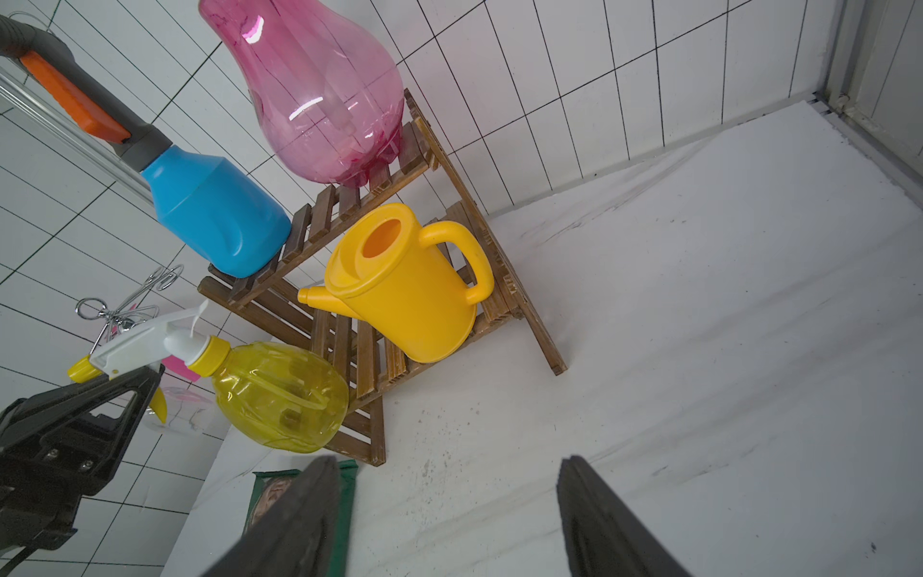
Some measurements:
Does the yellow watering can appear on the right-hand side relative to the gripper?
Answer: no
Determine if the small yellow spray bottle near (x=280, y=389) is positioned left of the end effector.
Answer: yes
How far does the hand have to reach forward to get level with the yellow watering can? Answer in a sentence.
Answer: The approach depth from the fingertips to the yellow watering can is about 0.163 m.
Approach-axis distance from fingertips to the small yellow spray bottle, please. Answer in a sentence.
Answer: Projected onto the approach axis, the distance from the fingertips to the small yellow spray bottle comes to 0.157 m.
